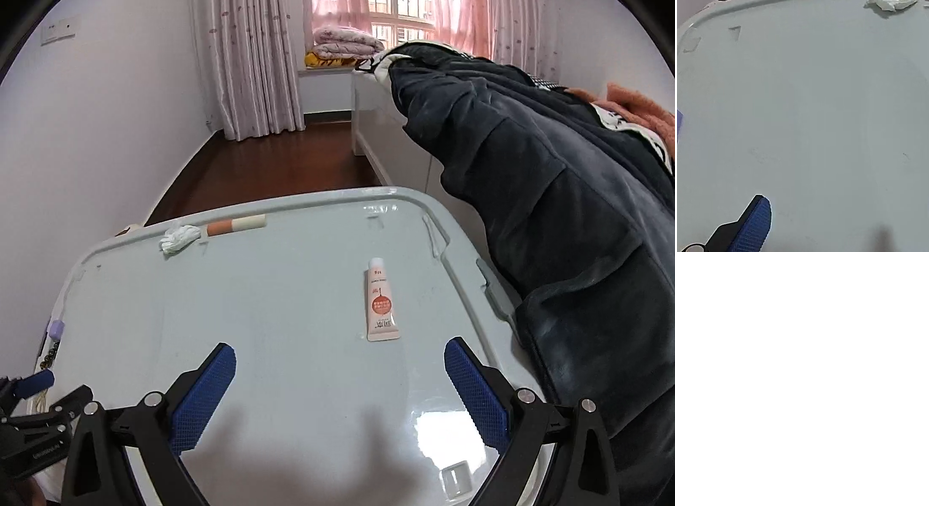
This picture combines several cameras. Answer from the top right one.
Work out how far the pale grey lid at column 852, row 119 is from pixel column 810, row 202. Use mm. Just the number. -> 70
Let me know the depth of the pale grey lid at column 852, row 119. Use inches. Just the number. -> 7.8
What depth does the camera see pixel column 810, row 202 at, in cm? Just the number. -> 17.3
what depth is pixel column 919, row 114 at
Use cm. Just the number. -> 18.8
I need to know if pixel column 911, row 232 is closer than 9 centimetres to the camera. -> No.
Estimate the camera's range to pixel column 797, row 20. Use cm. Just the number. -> 27.4
